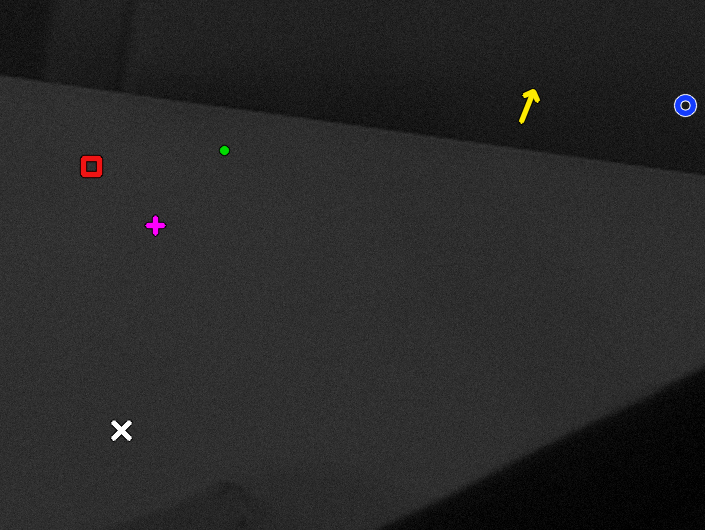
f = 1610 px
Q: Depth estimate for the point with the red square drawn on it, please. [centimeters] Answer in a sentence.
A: Its depth is about 57.8 cm.
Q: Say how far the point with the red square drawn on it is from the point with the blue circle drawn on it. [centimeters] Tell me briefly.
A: Roughly 29.1 cm in a straight line.
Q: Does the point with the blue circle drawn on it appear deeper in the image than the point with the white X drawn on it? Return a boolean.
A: true
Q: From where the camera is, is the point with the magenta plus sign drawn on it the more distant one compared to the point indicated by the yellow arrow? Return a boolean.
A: false
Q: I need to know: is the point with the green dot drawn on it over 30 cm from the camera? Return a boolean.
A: true
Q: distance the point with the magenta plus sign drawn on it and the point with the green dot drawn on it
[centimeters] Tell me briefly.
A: Approximately 6.4 cm.
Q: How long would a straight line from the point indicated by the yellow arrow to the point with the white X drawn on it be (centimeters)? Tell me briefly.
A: Estimated: 32.9 cm.
